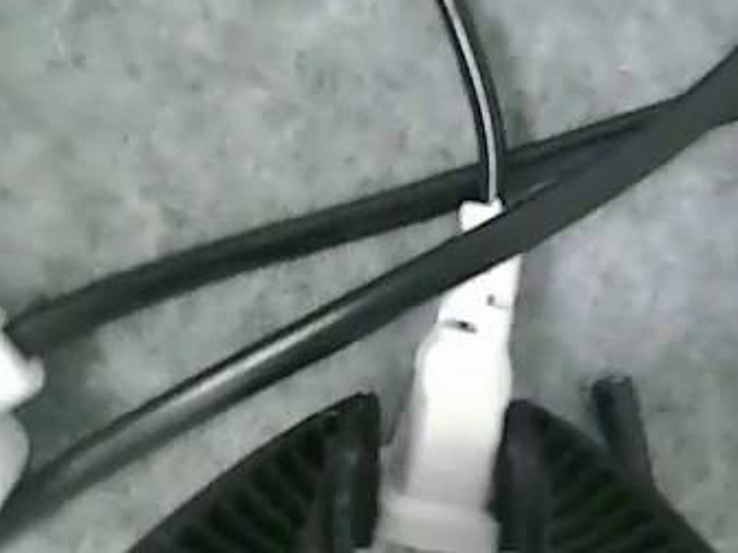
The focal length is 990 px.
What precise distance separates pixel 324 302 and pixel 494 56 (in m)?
0.04

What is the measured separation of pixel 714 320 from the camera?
0.422 ft

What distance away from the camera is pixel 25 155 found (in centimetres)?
12.0

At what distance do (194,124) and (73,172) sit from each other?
0.01 meters

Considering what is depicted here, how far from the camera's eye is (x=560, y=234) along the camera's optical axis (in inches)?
4.93

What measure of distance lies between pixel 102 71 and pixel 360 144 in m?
0.03

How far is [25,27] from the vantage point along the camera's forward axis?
0.12m

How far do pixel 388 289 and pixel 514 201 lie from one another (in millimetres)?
20

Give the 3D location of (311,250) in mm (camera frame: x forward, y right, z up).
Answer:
(123, -7, 3)

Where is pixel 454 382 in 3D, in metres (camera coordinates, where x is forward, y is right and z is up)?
(0.115, 0.010, -0.012)

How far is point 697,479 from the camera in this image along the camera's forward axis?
13.4cm

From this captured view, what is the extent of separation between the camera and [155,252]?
12.4 cm

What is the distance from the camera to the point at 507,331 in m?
0.12

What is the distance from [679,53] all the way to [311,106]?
1.81 inches

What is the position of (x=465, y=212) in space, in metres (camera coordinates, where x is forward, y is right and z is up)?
(0.121, 0.012, 0.008)

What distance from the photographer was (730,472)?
0.439ft

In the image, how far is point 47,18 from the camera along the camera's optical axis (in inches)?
4.59

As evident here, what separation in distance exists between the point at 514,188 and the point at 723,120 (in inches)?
1.06
